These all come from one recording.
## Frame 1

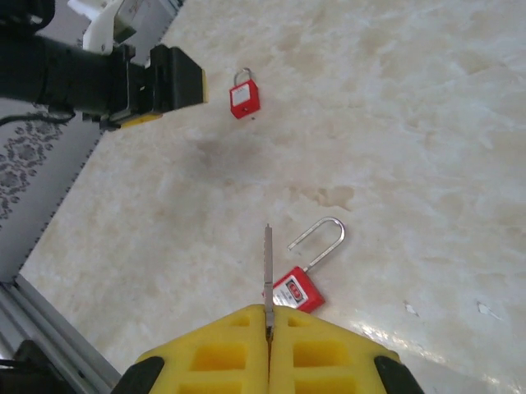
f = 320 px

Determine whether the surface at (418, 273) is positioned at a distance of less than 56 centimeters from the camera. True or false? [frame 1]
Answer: true
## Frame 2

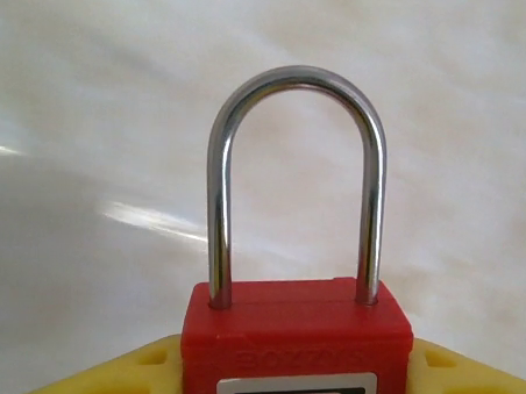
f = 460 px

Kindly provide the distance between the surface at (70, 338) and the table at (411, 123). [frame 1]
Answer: Around 51.7 centimeters.
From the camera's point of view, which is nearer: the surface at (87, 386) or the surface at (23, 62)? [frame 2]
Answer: It's the surface at (87, 386).
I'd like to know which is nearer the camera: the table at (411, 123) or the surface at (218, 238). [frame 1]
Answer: Closer: the table at (411, 123)
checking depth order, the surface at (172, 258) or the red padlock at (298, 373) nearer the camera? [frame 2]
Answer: The red padlock at (298, 373) is closer.
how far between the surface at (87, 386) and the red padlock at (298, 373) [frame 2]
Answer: Roughly 3.3 centimeters in a straight line.
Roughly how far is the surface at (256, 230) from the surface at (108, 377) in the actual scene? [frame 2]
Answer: Best guess: 9.9 centimeters.
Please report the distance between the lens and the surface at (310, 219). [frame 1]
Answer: It's 34.4 centimeters away.
